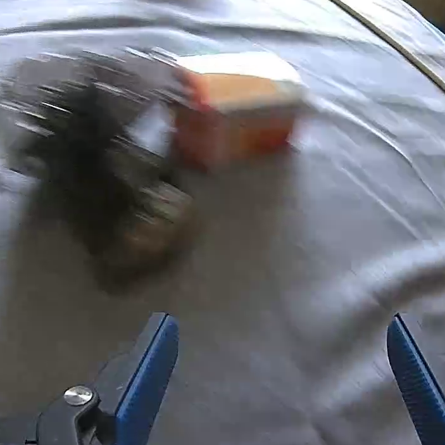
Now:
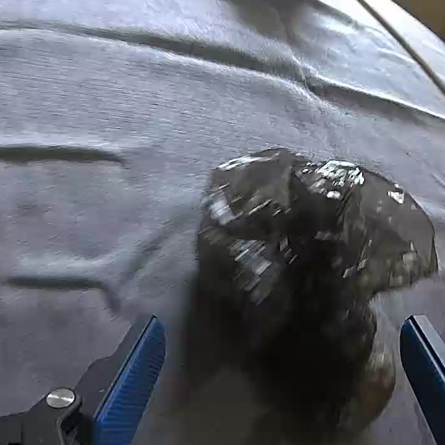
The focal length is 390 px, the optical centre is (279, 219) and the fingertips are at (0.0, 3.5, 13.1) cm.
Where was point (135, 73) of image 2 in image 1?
[43, 49]
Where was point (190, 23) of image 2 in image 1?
[88, 7]
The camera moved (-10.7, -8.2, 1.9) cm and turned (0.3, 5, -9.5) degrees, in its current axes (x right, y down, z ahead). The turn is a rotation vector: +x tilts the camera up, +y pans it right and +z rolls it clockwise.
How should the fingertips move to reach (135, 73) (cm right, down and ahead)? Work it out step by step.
In image 1: (43, 49)
Lens distortion: too large to triangulate
Depth by eye ≈ 22.6 cm
Right of the camera ≈ -9.3 cm
Down from the camera ≈ -9.4 cm
From the fingertips = (right, down, depth) - fingertips = (-9.3, -9.4, 22.6) - (0.0, 3.5, 13.1) = (-9.3, -12.9, 9.5) cm
Between the fingers? no
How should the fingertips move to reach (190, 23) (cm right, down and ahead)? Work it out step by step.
In image 1: (88, 7)
Lens distortion: too large to triangulate
Depth by eye ≈ 28.1 cm
Right of the camera ≈ -7.2 cm
Down from the camera ≈ -15.8 cm
From the fingertips = (right, down, depth) - fingertips = (-7.2, -15.8, 28.1) - (0.0, 3.5, 13.1) = (-7.2, -19.3, 15.0) cm
Between the fingers? no
